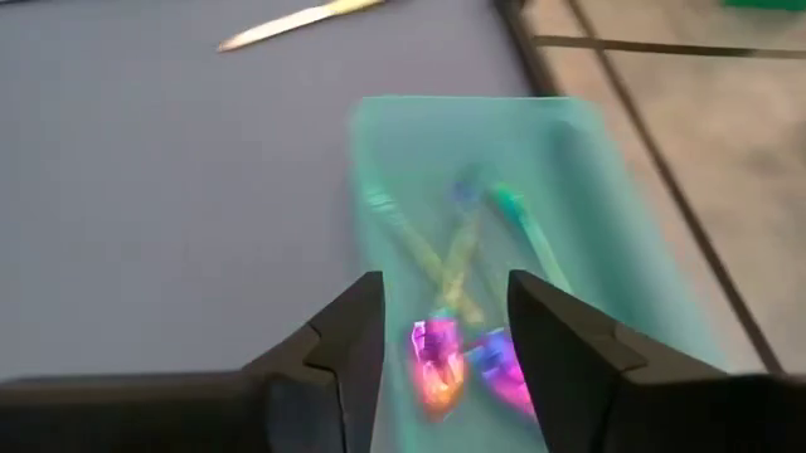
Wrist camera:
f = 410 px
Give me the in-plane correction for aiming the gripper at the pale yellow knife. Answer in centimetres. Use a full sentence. Pointing the fingers straight at the pale yellow knife calls for a shift of 11.2cm left and 9.3cm up.
